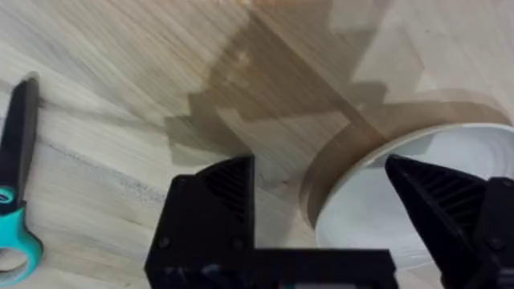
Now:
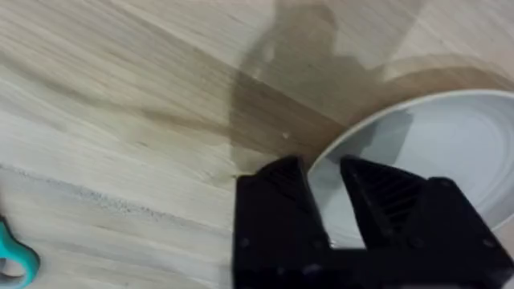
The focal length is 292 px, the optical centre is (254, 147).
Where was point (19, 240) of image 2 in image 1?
[31, 229]
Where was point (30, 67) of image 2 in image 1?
[138, 48]
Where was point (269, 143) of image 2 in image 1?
[328, 154]
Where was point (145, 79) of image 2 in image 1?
[245, 79]
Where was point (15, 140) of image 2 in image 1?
[82, 119]
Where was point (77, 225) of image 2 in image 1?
[105, 216]
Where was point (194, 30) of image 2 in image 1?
[309, 43]
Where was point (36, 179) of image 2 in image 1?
[84, 163]
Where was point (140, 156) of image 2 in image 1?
[206, 152]
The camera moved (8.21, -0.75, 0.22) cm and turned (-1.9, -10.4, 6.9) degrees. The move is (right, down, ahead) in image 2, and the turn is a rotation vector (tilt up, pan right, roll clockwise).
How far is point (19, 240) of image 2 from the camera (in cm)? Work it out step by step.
Same point in image 1: (31, 229)
Lens distortion: small
Without the rotation = (31, 229) rotated by (1.9, 10.4, -6.9) degrees = (116, 231)
Parallax in x = 116 - 19 = 97 px
Pixels from centre = 116 - 254 = -138 px
Depth = (focal length × move right - pixels from centre × move ahead) / parallax = (292 × 8.21 - (-138) × 0.22) / 97 = (2397.32 - (-30.36)) / 97 = 2427.68 / 97 = 25.0 cm
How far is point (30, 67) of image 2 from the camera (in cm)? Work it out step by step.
Same point in image 1: (138, 48)
Lens distortion: small
Without the rotation = (138, 48) rotated by (1.9, 10.4, -6.9) degrees = (184, 54)
Parallax in x = 184 - 30 = 154 px
Pixels from centre = 184 - 254 = -70 px
Depth = (focal length × move right - pixels from centre × move ahead) / parallax = (292 × 8.21 - (-70) × 0.22) / 154 = (2397.32 - (-15.4)) / 154 = 2412.72 / 154 = 15.7 cm
